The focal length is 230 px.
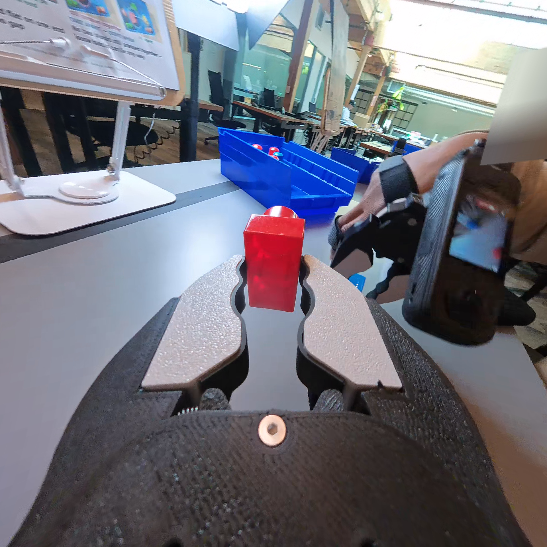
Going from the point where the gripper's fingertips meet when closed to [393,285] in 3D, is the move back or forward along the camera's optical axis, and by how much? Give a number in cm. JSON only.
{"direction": "forward", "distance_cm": 9.3}

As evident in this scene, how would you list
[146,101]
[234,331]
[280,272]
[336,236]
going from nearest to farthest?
[234,331] → [280,272] → [336,236] → [146,101]

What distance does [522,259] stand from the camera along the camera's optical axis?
11.50 inches

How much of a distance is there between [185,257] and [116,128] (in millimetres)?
255

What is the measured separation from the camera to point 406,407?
0.190 feet

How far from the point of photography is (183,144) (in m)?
2.25

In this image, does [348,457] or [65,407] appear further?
[65,407]

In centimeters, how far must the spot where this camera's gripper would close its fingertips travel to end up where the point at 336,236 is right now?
13.7

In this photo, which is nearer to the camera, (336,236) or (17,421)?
(17,421)

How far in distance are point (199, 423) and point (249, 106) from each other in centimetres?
365.3

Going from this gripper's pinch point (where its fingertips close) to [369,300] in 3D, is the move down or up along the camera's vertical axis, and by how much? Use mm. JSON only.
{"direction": "down", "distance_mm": 20}

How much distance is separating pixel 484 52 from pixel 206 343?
7638mm

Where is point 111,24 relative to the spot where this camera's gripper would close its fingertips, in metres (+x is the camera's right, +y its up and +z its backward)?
(-0.193, 0.289, -0.130)

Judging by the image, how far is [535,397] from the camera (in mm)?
255

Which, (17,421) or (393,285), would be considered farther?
(393,285)

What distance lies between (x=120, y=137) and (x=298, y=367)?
0.47 metres

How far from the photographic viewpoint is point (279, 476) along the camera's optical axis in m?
0.04

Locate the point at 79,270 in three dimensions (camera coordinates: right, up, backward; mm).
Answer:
(-205, 3, -243)

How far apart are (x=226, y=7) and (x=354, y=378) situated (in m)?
0.82

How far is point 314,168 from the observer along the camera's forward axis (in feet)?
1.99

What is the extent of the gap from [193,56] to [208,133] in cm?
465.2

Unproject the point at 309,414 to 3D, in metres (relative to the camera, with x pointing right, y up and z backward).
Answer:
(0.008, -0.032, -0.053)

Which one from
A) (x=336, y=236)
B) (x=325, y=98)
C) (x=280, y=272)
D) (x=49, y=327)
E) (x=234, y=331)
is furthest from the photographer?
(x=325, y=98)

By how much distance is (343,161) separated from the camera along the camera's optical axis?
88.8 centimetres

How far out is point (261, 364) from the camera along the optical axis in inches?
8.22

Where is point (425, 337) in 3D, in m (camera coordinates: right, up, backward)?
(0.194, -0.081, -0.292)

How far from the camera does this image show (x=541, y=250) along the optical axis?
0.23 metres
